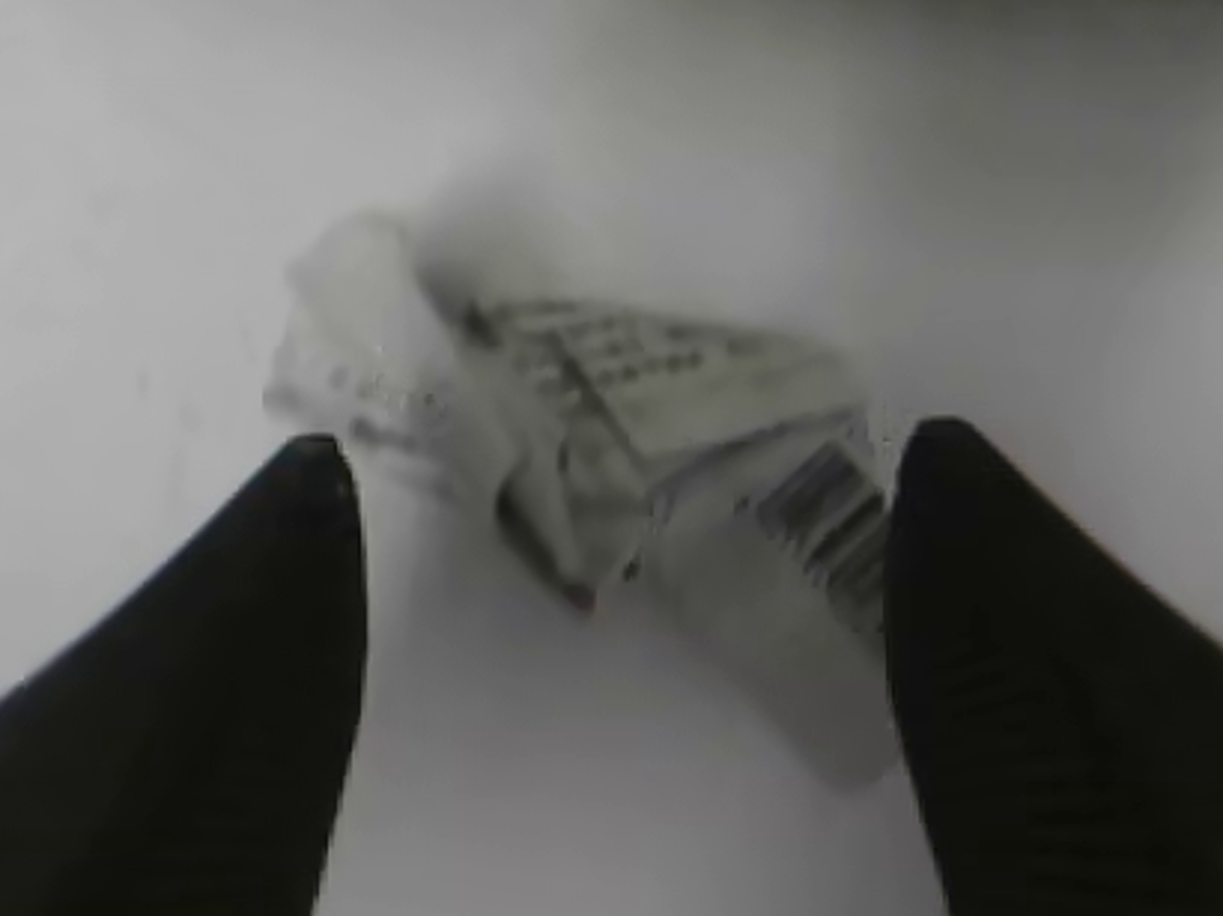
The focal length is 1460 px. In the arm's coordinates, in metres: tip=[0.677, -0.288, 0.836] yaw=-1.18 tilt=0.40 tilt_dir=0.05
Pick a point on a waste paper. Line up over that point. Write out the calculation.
Waste paper: pixel (586, 419)
Spot straight below the gripper: (588, 478)
Error right in the picture ≈ 0.000 m
Error up in the picture ≈ 0.005 m
Picture right, in the arm's axes = (cos(yaw), sin(yaw)) = (cos(-1.18), sin(-1.18)) = (0.381, -0.925)
Picture up, in the arm's axes = (-sin(yaw), cos(yaw)) = (0.925, 0.381)
Move = error right · picture right + error up · picture up = 0.000 · (0.381, -0.925) + 0.005 · (0.925, 0.381) = (0.005, 0.002) m
Goal = tip + move = (0.677, -0.288) + (0.005, 0.002) = (0.682, -0.286) m
Length of the move = √(0.005² + 0.002²) = 0.005 m
Lined up before moving (within 0.02 m)? 0.005 < 0.02, so yes
